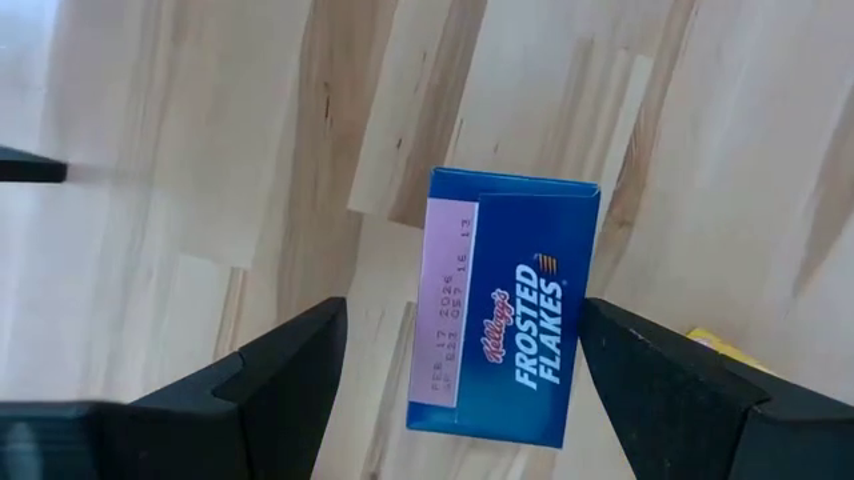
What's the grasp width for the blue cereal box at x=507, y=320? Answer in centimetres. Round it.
Roughly 4cm.
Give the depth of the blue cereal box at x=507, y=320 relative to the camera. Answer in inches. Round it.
That's 4in.
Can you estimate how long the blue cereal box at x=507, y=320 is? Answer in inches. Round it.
Estimated 3in.
